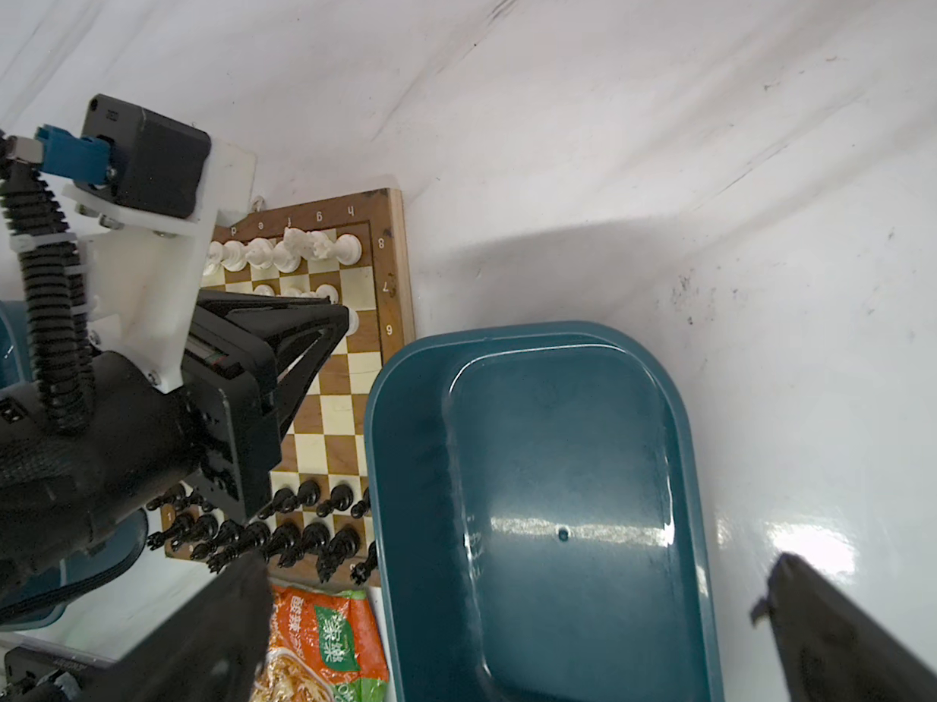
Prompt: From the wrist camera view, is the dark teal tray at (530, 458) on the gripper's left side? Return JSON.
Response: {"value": false}

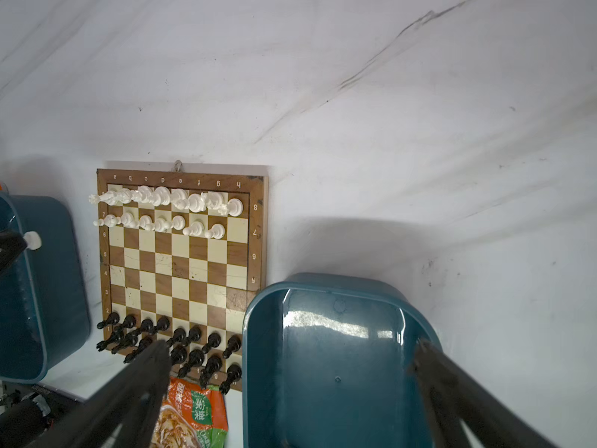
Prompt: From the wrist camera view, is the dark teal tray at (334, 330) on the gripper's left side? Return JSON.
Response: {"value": false}

